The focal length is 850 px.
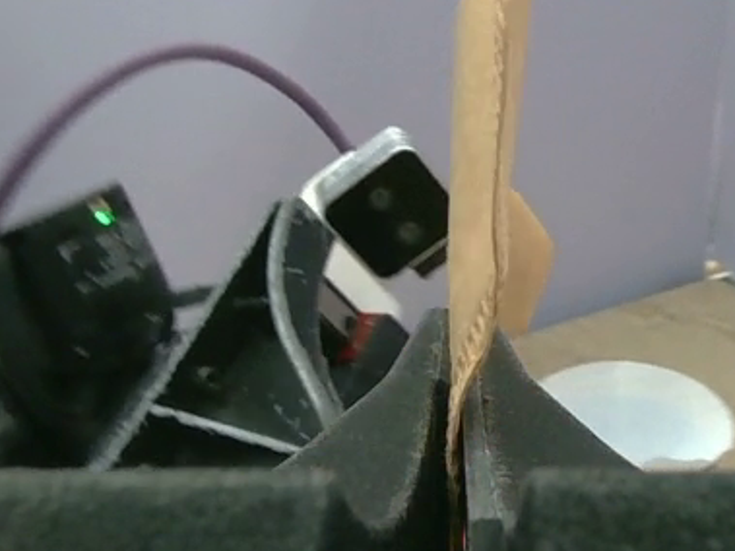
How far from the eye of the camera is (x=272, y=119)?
29.20 inches

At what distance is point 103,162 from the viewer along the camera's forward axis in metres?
0.702

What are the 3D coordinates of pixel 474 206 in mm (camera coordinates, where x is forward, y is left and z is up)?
(118, -15, 10)

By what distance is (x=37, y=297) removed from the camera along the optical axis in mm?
304

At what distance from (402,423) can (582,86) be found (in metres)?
0.815

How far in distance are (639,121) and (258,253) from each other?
738mm

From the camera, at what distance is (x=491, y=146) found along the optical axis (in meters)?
0.116

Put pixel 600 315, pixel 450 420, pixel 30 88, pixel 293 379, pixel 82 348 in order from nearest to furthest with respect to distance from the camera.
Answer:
pixel 450 420, pixel 293 379, pixel 82 348, pixel 30 88, pixel 600 315

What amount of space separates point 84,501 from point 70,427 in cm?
30.7

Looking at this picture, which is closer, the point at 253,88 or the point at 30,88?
the point at 30,88

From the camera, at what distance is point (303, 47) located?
72.6cm

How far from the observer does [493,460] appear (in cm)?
8.0

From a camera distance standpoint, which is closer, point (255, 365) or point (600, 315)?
point (255, 365)

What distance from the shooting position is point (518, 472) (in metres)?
0.077

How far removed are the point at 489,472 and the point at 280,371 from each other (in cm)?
14.8

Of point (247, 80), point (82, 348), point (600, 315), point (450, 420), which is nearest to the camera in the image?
point (450, 420)

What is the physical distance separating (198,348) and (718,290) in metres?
0.829

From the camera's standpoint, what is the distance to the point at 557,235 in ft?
2.966

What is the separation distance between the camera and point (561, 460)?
8.0 centimetres

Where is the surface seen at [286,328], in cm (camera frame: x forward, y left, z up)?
(22.8, 2.1, -1.4)

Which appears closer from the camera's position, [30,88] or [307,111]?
[30,88]

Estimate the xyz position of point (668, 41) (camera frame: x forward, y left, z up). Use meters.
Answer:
(0.867, -0.325, 0.252)

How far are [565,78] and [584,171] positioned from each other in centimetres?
10.8
